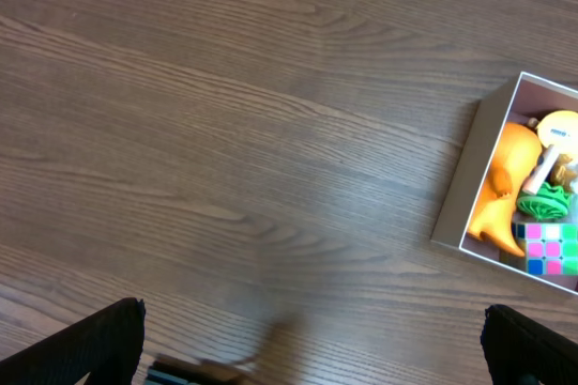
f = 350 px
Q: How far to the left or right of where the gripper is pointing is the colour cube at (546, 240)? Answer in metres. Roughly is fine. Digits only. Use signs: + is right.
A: 0.25
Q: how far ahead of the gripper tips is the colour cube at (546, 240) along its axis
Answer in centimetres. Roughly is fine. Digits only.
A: 24
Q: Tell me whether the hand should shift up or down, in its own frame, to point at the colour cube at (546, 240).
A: down
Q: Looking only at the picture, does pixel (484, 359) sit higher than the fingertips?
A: no
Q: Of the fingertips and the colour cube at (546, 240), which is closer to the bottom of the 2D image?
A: the fingertips
